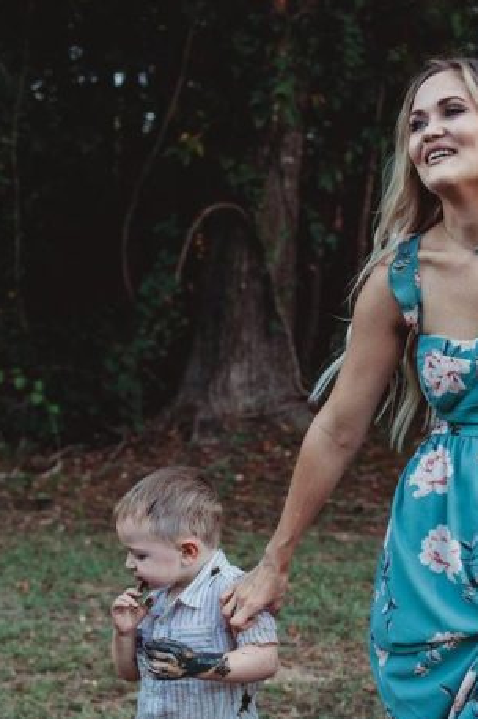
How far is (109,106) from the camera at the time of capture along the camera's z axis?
34.5ft

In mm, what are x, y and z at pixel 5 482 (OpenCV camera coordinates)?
(-1590, 838, 9395)

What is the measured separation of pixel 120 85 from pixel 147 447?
2.76m

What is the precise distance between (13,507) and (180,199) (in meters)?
2.93

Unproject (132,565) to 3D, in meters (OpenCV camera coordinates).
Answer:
(-0.22, 0.43, 2.88)

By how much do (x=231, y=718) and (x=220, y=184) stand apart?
293 inches

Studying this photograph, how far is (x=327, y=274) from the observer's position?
11.2 metres

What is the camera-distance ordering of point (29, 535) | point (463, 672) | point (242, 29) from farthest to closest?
point (242, 29) > point (29, 535) > point (463, 672)

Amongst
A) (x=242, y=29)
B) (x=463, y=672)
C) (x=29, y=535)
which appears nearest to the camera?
(x=463, y=672)

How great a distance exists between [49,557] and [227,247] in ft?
11.0

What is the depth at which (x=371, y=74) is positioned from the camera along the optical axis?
9900 millimetres

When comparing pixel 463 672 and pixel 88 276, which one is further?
pixel 88 276

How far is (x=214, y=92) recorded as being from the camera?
9.92m

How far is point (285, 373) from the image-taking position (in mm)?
9955

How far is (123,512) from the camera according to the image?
2868mm

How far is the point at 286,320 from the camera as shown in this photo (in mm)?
9977

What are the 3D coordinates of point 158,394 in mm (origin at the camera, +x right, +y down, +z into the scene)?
(-630, 272, 10738)

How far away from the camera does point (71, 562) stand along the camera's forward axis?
23.9 feet

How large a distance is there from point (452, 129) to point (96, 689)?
3.14 metres

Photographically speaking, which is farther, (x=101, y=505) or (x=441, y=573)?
(x=101, y=505)

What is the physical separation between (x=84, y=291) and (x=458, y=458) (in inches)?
327

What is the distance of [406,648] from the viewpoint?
8.55 ft

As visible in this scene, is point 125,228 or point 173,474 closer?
point 173,474
